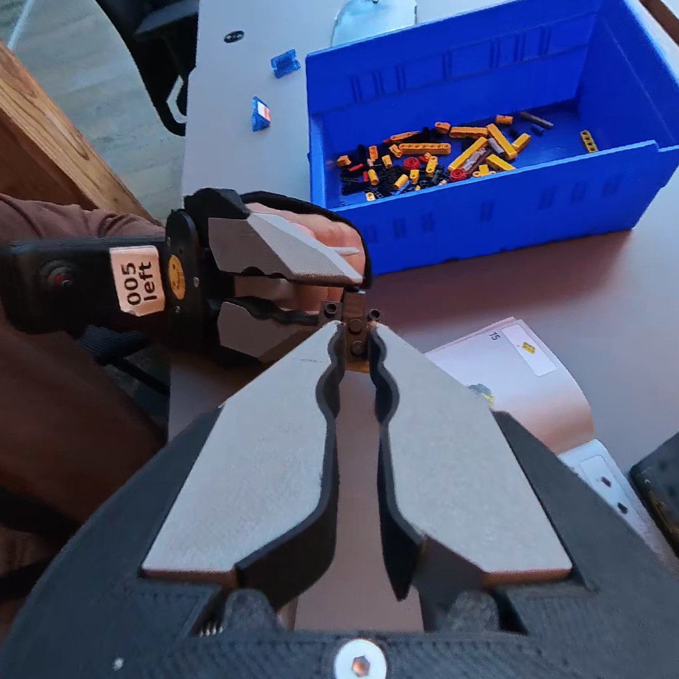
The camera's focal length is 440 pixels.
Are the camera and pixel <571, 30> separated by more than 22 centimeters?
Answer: Yes.
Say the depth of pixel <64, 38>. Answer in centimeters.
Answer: 289.9 centimeters.
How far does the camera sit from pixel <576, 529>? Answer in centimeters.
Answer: 6.7 centimeters.
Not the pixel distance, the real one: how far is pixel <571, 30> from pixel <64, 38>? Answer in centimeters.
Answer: 346.8 centimeters.
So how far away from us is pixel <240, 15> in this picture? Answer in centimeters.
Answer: 77.4 centimeters.
